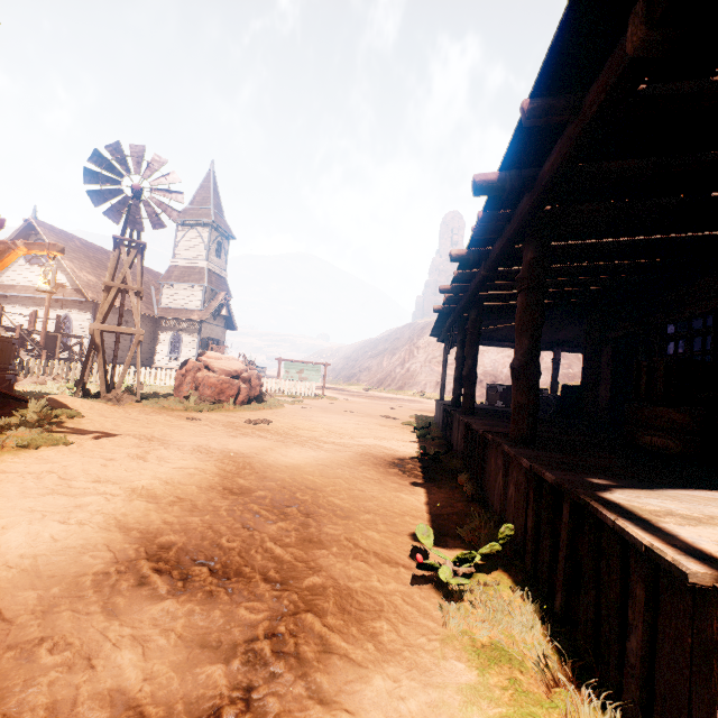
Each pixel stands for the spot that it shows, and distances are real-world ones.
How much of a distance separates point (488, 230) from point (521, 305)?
1.09 m

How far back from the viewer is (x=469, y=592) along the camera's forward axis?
2.71 metres

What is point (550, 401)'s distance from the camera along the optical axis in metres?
11.2

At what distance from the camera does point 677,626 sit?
1469 millimetres

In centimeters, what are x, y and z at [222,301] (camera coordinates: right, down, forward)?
(-1188, -503, 3128)

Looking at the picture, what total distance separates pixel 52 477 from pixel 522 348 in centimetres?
580

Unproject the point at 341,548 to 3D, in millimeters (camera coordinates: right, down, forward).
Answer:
(-158, 1717, 3262)

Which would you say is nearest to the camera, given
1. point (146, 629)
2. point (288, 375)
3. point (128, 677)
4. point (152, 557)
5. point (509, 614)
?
point (128, 677)

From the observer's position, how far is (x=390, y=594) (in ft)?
8.64

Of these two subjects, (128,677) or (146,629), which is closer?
(128,677)

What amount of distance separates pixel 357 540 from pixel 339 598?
924 millimetres

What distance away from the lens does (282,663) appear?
1.90 meters

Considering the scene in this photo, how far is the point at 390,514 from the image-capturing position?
4191 millimetres

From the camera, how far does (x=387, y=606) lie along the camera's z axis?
8.14 ft

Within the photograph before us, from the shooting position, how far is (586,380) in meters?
10.4

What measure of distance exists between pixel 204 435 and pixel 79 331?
22997mm

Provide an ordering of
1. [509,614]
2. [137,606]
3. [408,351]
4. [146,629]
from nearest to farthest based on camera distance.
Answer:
[146,629], [137,606], [509,614], [408,351]

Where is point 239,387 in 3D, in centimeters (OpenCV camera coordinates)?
(-446, 107, 1341)

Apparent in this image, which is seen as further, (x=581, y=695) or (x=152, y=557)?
(x=152, y=557)

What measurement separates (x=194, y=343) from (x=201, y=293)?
4.23 m

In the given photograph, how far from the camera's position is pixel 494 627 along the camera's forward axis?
2.30 metres

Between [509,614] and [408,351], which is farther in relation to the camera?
[408,351]

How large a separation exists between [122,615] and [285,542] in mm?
1359
